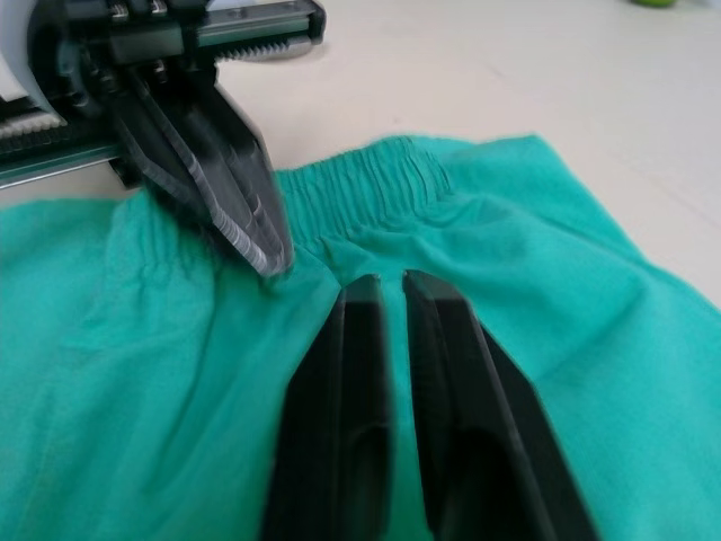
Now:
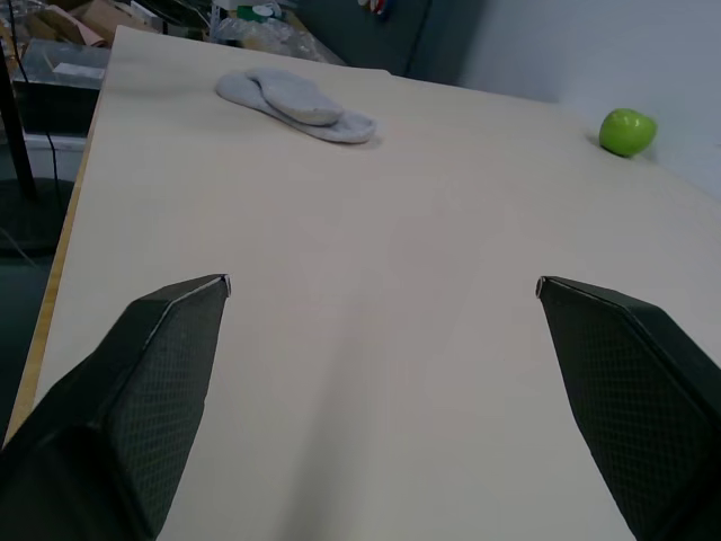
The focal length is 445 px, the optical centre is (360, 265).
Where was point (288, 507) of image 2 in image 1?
out of view
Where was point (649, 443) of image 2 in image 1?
on the gripper
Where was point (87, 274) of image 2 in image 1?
out of view
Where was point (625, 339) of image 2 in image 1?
on the gripper
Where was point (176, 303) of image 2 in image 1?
on the gripper
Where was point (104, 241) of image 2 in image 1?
out of view
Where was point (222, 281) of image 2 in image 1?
on the gripper
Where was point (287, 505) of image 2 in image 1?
out of view
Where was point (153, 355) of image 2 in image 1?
on the gripper
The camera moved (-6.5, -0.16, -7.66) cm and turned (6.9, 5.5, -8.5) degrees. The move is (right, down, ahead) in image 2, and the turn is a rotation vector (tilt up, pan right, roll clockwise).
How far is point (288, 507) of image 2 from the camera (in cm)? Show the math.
Same point in image 1: out of view, so can't triangulate
Estimated depth ≈ 15.6 cm
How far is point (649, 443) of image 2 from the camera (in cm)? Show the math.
Same point in image 1: it moves with the camera, so can't triangulate
Estimated depth ≈ 6.5 cm
